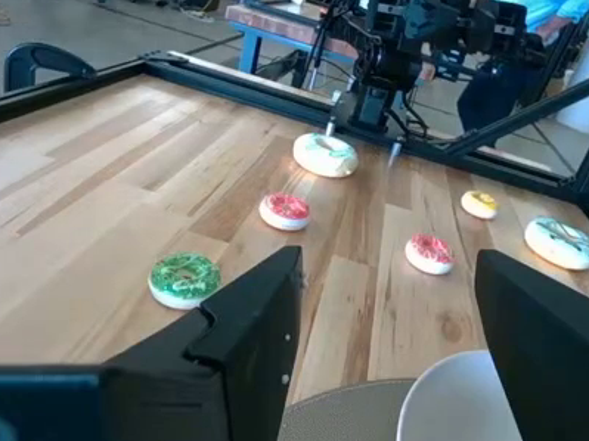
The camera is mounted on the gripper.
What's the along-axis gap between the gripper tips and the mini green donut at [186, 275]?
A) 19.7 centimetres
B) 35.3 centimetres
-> A)
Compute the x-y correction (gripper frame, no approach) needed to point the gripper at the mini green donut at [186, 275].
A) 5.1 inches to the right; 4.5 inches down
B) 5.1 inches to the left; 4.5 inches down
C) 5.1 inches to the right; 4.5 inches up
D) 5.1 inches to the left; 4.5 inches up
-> B)
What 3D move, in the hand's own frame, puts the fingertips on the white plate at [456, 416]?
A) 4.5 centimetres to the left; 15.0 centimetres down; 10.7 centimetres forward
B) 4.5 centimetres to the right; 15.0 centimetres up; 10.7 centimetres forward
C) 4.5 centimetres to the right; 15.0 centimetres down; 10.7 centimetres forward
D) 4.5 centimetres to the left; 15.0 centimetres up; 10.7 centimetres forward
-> C)
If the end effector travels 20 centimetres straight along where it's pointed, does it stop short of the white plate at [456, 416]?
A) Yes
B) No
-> B)
